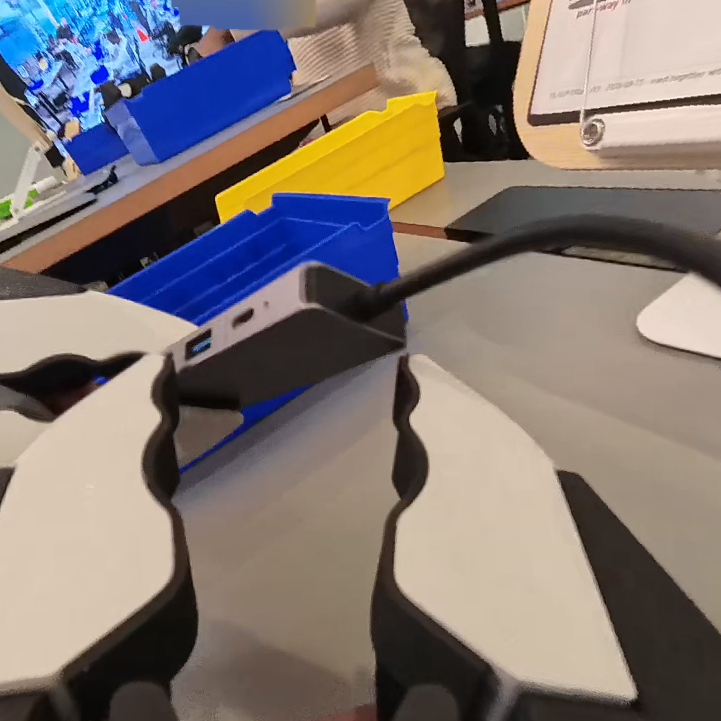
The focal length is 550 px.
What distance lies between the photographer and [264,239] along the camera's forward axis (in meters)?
0.592

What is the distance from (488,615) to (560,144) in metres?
0.304

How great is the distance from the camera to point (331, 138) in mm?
768

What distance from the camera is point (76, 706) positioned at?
5.7 centimetres

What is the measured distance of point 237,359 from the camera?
13.3 cm

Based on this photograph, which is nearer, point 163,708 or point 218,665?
point 163,708

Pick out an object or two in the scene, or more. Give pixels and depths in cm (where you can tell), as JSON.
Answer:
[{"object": "blue bin", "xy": [273, 248]}, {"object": "cable", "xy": [702, 269]}, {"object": "yellow bin", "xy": [346, 162], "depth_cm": 67.6}]

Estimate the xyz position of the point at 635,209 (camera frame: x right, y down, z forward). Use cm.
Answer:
(22.2, -12.1, 50.7)

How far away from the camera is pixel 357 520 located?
308 mm

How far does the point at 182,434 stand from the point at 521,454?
0.098 meters

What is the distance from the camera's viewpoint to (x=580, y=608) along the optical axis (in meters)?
0.071

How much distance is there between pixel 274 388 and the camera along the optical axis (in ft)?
0.494

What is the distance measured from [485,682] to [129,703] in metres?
0.039

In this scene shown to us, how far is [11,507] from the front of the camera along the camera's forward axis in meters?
0.075

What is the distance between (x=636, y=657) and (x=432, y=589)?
23 mm

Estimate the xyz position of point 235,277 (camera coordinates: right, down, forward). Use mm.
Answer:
(-138, -84, 582)
